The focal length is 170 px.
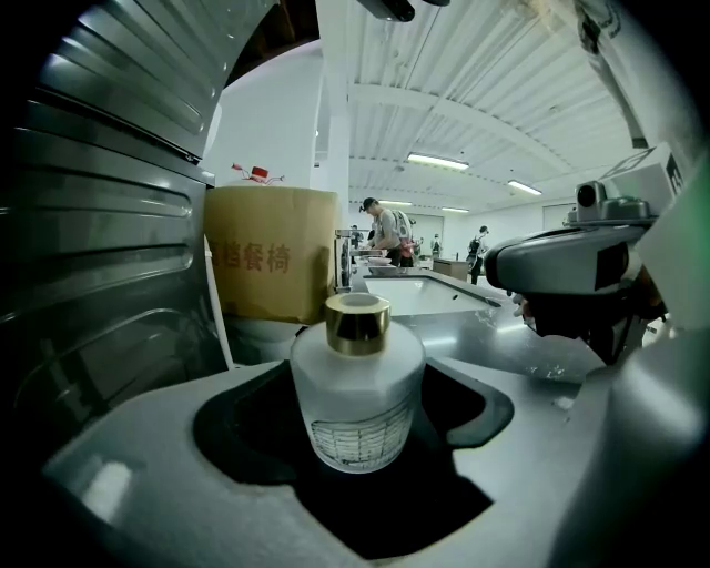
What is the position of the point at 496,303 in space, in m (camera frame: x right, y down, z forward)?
(0.333, 0.055, 0.334)

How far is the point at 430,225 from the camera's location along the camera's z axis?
17.785 feet

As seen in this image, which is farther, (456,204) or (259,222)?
(456,204)

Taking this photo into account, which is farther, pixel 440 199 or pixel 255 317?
pixel 440 199

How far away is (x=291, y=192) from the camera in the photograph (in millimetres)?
455

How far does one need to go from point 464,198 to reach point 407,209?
6.419 feet

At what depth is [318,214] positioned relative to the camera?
1.587ft

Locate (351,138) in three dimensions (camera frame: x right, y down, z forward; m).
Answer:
(-0.115, -2.419, 2.338)

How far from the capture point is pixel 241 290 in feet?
1.63

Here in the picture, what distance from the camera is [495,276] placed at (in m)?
0.07

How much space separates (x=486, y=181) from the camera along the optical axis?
3.22 meters

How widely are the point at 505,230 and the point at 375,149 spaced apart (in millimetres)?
4964

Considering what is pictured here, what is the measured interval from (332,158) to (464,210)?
17.506 ft

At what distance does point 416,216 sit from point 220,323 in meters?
5.99

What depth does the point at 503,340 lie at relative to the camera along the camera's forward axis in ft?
0.62

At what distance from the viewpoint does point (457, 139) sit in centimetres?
200.6

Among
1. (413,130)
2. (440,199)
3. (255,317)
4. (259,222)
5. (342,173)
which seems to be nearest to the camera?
(259,222)

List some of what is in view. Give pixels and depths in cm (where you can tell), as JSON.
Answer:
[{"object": "squat frosted white bottle", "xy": [358, 394]}, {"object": "cardboard box", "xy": [272, 249], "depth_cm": 48.2}]
